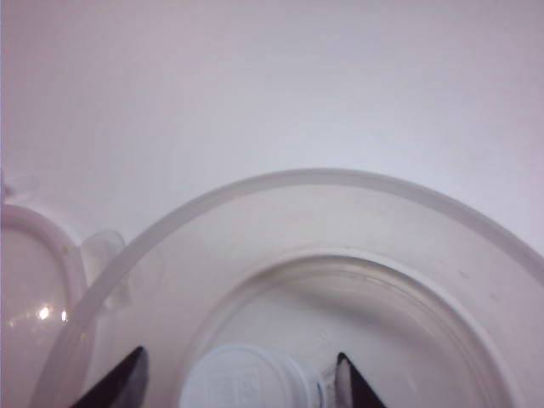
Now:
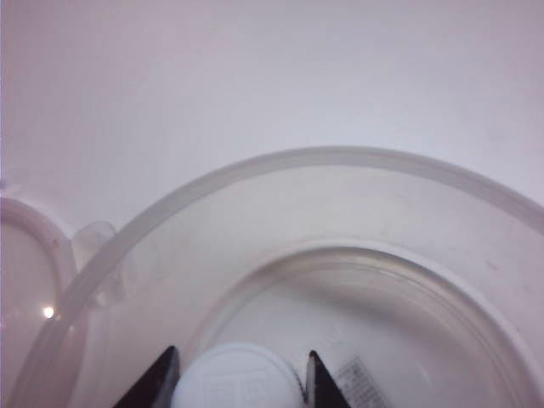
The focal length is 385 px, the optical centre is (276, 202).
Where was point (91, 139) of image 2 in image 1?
[97, 151]
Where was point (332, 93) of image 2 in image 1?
[325, 113]
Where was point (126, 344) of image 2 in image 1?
[131, 345]
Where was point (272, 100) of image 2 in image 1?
[269, 118]
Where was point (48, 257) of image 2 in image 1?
[57, 262]
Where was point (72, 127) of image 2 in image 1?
[79, 138]
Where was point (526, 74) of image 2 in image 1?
[502, 98]
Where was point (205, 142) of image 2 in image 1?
[206, 156]
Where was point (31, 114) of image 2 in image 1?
[40, 125]
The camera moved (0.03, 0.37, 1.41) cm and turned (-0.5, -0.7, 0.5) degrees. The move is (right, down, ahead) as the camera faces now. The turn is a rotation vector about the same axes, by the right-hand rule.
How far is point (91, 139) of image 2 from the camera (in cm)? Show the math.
In image 1: (97, 151)
Lens distortion: small
With the camera's turn undone = (97, 151) rotated by (0.5, 0.7, -0.5) degrees = (102, 149)
Disparity in x = 102 - 91 = 11 px
Pixels from centre = 102 - 276 = -174 px
Depth = (focal length * move right - pixels from centre * move ahead) / disparity = (385 * 0.03 - (-174) * 1.41) / 11 = (11.55 - (-245.34)) / 11 = 256.89 / 11 = 23.4 cm
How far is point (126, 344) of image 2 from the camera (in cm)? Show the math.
In image 1: (131, 345)
Lens distortion: small
With the camera's turn undone = (131, 345) rotated by (0.5, 0.7, -0.5) degrees = (138, 342)
Disparity in x = 138 - 126 = 12 px
Pixels from centre = 138 - 276 = -138 px
Depth = (focal length * move right - pixels from centre * move ahead) / disparity = (385 * 0.03 - (-138) * 1.41) / 12 = (11.55 - (-194.58)) / 12 = 206.13 / 12 = 17.2 cm
